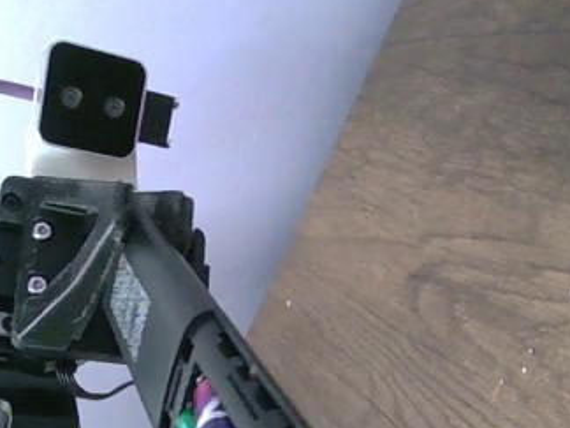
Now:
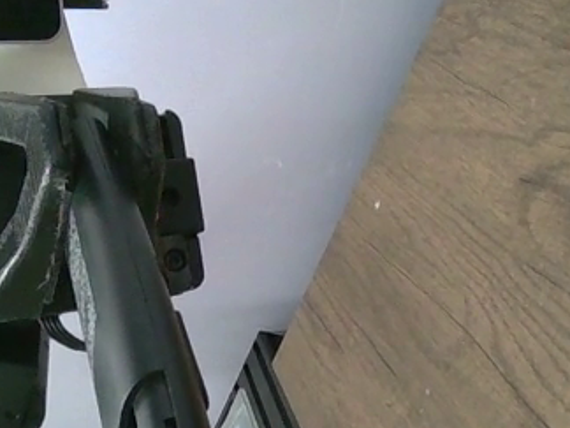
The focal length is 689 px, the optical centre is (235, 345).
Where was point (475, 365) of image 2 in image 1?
out of view
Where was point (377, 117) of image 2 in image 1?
[285, 231]
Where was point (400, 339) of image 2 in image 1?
[313, 416]
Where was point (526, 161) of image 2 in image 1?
[413, 260]
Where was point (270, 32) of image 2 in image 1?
[193, 156]
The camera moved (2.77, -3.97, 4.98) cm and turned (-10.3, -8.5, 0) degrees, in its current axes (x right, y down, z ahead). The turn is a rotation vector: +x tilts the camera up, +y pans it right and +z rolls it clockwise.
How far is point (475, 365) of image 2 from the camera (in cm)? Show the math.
Same point in image 1: out of view, so can't triangulate
Depth by eye: about 43.4 cm
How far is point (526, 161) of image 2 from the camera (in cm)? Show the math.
Same point in image 1: (413, 260)
Lens distortion: small
Without the rotation = (413, 260) rotated by (10.3, 8.5, 0) degrees = (538, 122)
Parallax in y = 122 - 161 = -39 px
Pixels from centre = 122 - 345 = -223 px
Depth = (focal length * move down - pixels from centre * move ahead) / parallax = (689 * (-3.97) - (-223) * 4.98) / (-39) = (-2735.33 - (-1110.54)) / (-39) = -1624.79 / (-39) = 41.7 cm
